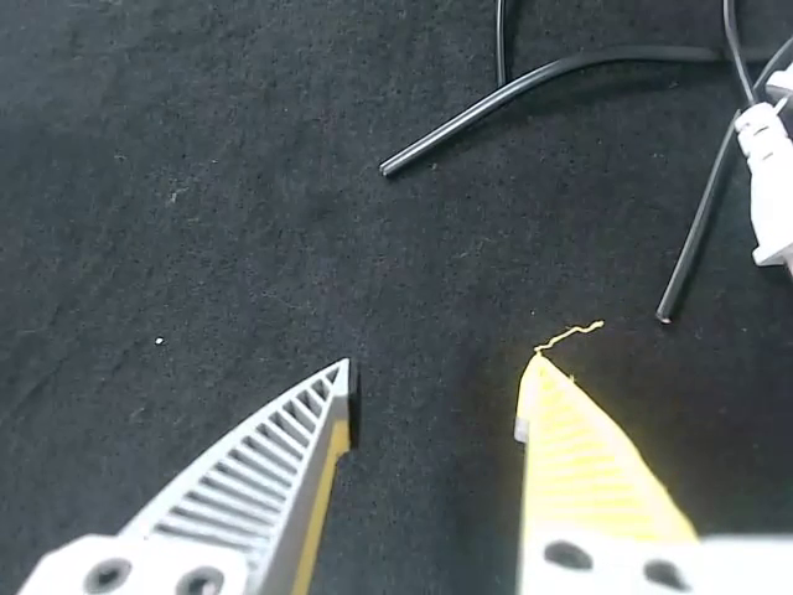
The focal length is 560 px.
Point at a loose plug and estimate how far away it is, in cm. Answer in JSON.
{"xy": [767, 203], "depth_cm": 13.7}
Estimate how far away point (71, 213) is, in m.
0.198
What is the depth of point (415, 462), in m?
0.149
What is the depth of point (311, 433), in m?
0.105
